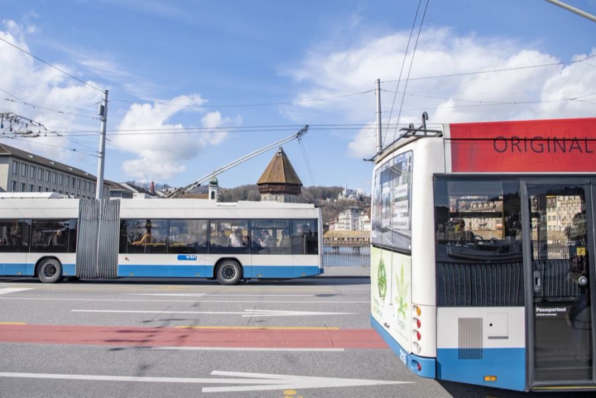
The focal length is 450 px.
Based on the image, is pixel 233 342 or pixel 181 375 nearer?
pixel 181 375

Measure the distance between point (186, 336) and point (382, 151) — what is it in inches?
184

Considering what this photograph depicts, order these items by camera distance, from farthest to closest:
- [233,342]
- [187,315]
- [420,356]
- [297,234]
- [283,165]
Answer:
1. [283,165]
2. [297,234]
3. [187,315]
4. [233,342]
5. [420,356]

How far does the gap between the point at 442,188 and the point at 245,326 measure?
5.32 metres

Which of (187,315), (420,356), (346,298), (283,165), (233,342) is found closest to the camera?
(420,356)

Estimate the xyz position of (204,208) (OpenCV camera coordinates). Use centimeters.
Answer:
(-345, 35, 1645)

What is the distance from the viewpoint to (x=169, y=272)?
52.7 ft

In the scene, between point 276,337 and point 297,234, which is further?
point 297,234

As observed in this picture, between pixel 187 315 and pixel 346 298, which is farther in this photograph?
pixel 346 298

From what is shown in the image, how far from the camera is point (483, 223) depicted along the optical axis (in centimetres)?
465

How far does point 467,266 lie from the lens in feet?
15.0

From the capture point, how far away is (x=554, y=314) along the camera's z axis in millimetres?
4551

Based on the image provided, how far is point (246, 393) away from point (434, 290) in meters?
2.45

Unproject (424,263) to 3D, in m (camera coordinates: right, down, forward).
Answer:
(1.28, 0.65, 4.53)

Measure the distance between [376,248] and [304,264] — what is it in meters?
9.86

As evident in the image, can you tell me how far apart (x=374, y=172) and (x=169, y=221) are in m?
11.5

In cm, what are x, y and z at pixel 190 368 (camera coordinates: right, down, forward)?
(-145, 228, 603)

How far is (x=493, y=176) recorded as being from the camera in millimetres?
4750

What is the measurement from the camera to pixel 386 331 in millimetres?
5562

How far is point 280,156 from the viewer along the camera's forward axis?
6419cm

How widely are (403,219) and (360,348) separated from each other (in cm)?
293

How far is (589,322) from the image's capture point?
4539mm

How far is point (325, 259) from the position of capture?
2686 cm
